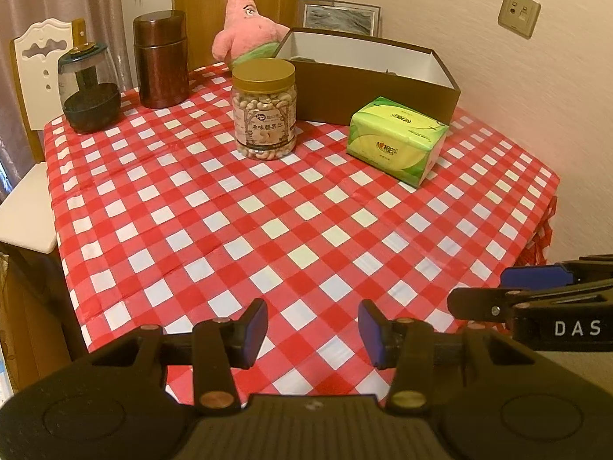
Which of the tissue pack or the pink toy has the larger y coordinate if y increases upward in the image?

The pink toy

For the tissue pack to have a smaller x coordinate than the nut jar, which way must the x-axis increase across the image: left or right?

Left

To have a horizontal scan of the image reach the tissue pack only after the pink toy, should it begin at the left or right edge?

Left

